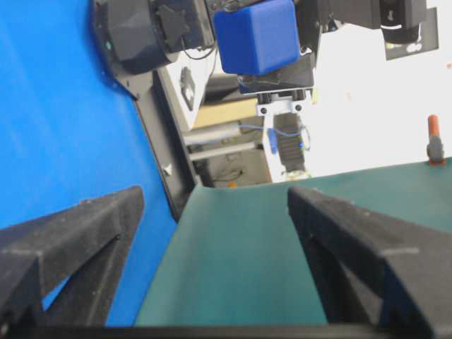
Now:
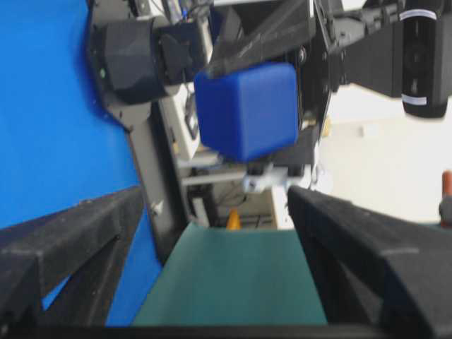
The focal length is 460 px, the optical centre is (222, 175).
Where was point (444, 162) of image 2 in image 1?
hidden
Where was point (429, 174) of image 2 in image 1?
[419, 131]
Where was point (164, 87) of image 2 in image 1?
[165, 55]
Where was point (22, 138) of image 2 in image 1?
[48, 106]
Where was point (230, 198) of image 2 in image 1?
[226, 174]
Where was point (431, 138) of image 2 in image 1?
[418, 96]
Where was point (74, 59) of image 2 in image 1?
[82, 34]
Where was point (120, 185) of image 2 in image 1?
[133, 149]
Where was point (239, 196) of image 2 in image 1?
[234, 171]
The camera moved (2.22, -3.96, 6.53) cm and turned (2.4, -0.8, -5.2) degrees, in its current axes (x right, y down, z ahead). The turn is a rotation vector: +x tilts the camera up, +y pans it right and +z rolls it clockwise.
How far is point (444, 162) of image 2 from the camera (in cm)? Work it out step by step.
Match in image 1: hidden, so can't triangulate
Depth ≈ 324.7 cm
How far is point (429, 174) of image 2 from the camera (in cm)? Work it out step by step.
Match in image 1: (419, 131)
Lens distortion: small
With the camera's turn undone = (419, 131) rotated by (-2.4, 0.8, 5.2) degrees = (428, 169)
Parallax in y = 169 - 174 = -5 px, too small to triangulate
Depth ≈ 328.7 cm
